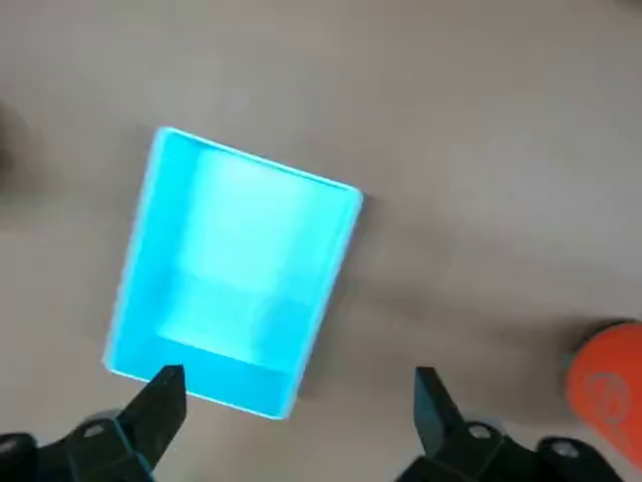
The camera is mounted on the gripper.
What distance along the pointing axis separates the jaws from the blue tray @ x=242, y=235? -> about 41.2cm
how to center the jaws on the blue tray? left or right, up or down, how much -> 11.5cm left, then 1.5cm up
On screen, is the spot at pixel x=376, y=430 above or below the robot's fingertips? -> below
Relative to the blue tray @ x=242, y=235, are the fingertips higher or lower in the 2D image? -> lower
